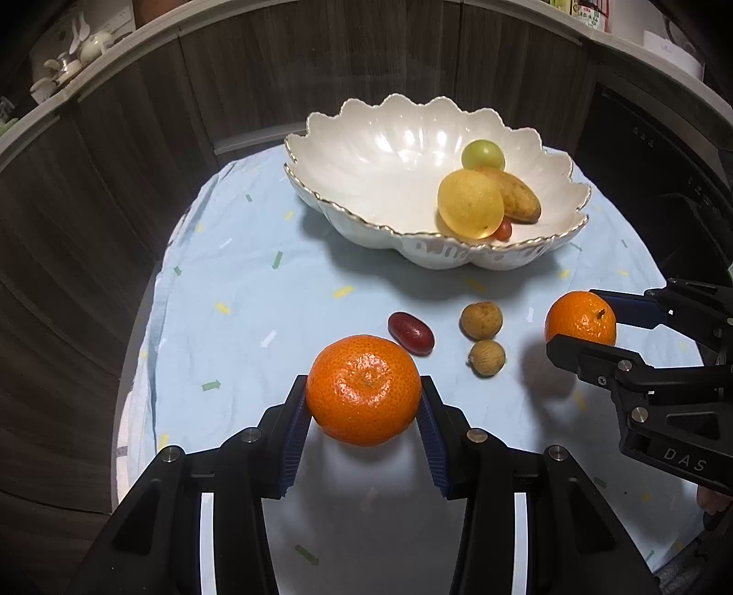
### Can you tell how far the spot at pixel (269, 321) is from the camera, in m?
About 0.190 m.

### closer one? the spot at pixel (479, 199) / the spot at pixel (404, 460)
The spot at pixel (404, 460), by the look of it.

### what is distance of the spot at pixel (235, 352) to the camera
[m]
0.177 m.

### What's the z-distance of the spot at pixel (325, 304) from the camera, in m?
Maybe 0.196 m.

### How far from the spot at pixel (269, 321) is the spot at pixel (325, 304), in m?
I'd say 0.042 m.

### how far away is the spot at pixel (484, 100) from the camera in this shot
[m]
0.491 m from the camera.

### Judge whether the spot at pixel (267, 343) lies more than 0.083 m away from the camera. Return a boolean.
True

